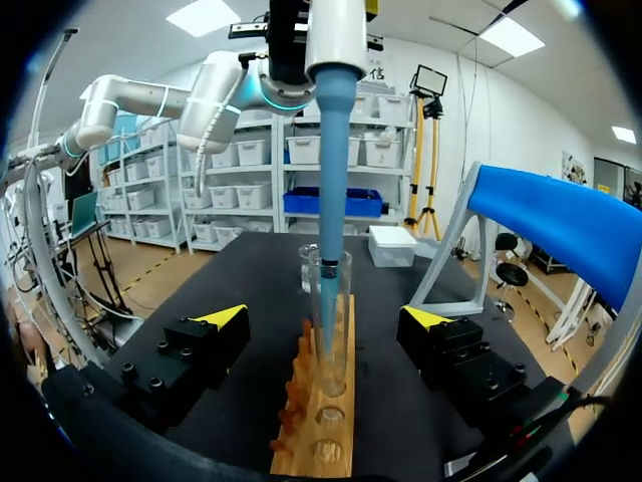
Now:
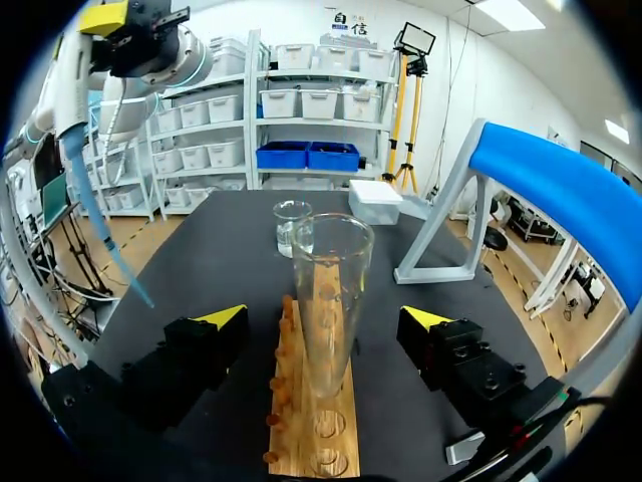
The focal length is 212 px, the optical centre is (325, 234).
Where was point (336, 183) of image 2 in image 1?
[360, 228]
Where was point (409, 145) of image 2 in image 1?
[430, 188]
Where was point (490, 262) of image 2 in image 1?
[511, 299]
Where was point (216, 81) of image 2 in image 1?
[245, 125]
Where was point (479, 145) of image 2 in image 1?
[476, 187]
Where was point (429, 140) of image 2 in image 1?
[449, 181]
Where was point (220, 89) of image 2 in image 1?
[249, 133]
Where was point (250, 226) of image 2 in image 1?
[277, 265]
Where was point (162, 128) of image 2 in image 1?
[192, 165]
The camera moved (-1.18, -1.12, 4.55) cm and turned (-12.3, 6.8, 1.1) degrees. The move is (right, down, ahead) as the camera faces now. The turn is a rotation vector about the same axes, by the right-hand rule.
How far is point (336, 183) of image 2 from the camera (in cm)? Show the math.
In image 1: (360, 228)
Lens distortion: small
Without the rotation = (360, 228) rotated by (12.3, -6.8, -1.1) degrees = (335, 181)
Parallax in y = 181 - 183 = -2 px, too small to triangulate
Depth by eye ≈ 219.2 cm
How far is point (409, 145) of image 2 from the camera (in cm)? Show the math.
In image 1: (430, 188)
Lens distortion: too large to triangulate
Depth by eye ≈ 167.3 cm
